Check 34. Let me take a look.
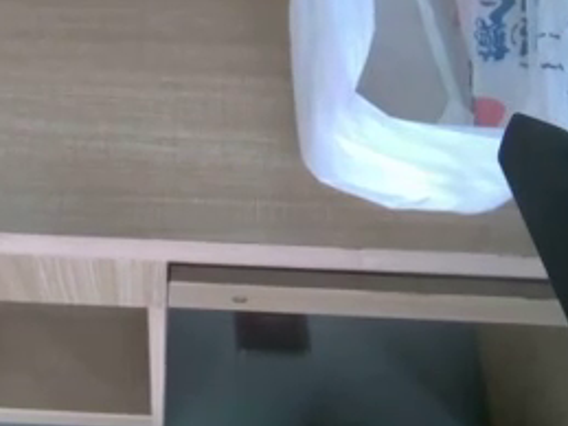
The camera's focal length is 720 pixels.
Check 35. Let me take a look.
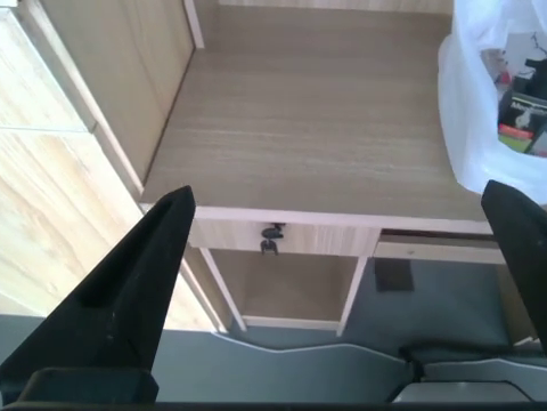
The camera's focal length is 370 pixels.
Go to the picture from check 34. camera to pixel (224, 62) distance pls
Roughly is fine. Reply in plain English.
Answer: 53 centimeters or so.
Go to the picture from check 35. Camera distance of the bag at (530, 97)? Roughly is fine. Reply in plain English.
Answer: Somewhere near 44 centimeters.
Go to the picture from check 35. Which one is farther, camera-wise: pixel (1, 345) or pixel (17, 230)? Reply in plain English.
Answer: Pixel (1, 345), it's more distant.
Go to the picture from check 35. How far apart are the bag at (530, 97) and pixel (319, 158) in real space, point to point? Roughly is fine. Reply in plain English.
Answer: Best guess: 27 centimeters.
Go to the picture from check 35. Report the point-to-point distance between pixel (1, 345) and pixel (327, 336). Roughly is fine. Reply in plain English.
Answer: 96 centimeters or so.
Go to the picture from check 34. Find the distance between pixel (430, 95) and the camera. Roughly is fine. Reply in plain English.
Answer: 54 centimeters.
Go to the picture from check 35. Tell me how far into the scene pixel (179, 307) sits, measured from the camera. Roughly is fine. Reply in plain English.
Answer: 89 centimeters.
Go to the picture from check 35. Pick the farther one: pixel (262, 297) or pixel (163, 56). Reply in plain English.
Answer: Pixel (262, 297).
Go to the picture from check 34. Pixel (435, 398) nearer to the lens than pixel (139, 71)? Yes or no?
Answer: no
